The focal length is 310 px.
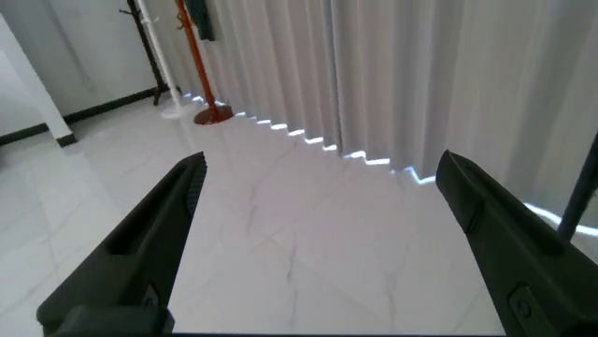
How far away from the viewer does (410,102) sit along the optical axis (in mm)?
1461

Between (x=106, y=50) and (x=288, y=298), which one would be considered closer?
(x=288, y=298)

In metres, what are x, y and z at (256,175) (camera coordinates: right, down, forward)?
(-0.244, 0.030, 1.841)

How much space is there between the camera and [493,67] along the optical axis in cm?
116.4

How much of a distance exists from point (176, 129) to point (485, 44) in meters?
2.268

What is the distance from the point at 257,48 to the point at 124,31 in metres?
1.980

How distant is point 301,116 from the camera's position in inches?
82.72

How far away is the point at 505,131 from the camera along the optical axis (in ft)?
4.041

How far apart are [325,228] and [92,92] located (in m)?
3.093

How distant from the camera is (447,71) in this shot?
1.293 meters

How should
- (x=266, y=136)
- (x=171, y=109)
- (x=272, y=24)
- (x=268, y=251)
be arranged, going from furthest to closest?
(x=171, y=109) → (x=266, y=136) → (x=272, y=24) → (x=268, y=251)

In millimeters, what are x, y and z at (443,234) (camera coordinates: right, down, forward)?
(616, 269, 1275)

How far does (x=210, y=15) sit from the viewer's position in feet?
7.573

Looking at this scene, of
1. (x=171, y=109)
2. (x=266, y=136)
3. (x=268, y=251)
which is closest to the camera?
(x=268, y=251)

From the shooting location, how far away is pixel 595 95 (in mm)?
1000

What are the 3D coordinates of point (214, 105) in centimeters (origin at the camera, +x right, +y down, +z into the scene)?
(-73.3, -57.9, 270.1)

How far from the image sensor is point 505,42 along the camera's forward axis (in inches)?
43.06

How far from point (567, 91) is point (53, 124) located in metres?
3.501

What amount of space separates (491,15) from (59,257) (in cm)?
211.3

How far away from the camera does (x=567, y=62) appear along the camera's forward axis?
1005mm

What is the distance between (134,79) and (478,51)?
11.148 feet

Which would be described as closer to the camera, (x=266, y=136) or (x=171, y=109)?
(x=266, y=136)

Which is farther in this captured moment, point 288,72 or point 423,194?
point 288,72
